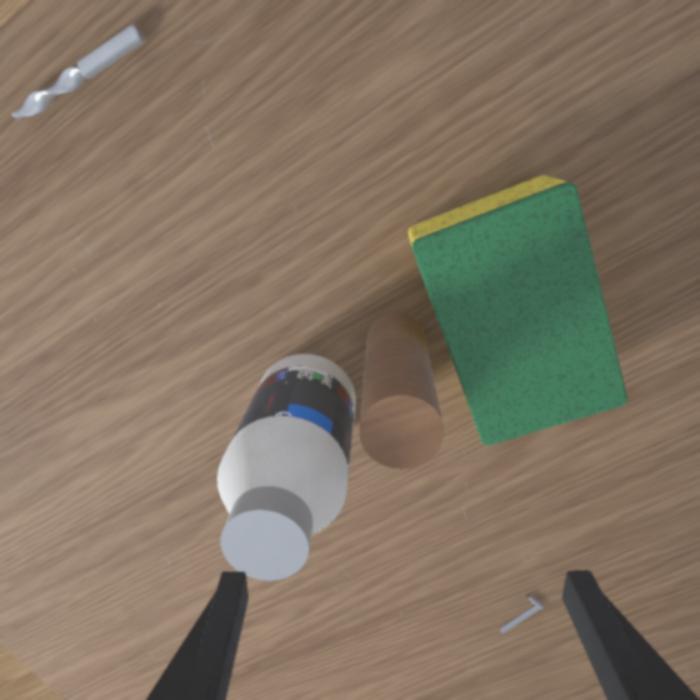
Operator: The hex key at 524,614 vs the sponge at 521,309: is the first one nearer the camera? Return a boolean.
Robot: false
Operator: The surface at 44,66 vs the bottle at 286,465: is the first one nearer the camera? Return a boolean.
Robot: false
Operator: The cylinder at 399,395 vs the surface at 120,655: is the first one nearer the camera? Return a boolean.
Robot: true
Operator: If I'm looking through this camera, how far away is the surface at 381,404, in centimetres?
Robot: 18.2
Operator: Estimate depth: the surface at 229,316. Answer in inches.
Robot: 10.6
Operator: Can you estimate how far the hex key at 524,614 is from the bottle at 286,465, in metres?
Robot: 0.219
